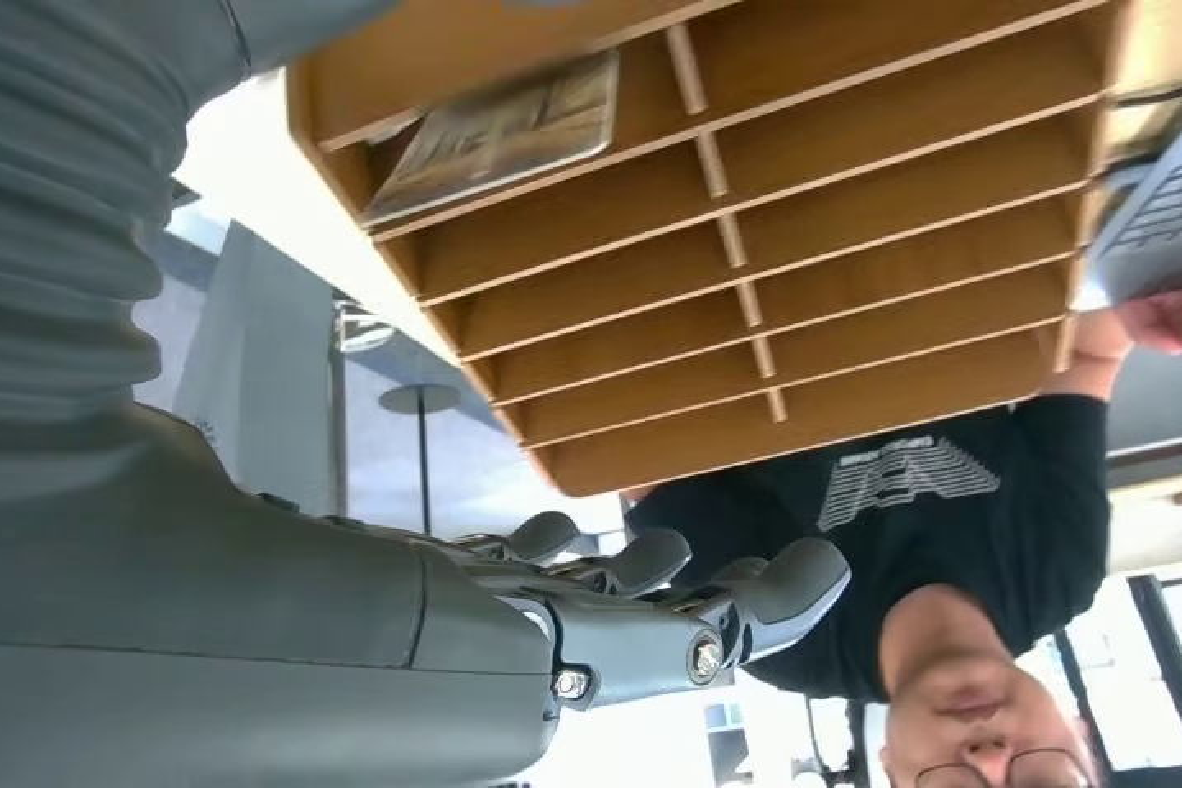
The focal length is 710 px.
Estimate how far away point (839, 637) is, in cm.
74.9
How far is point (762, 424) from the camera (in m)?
0.270
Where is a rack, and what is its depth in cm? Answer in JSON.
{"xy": [691, 270], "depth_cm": 21.9}
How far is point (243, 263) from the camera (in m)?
1.392
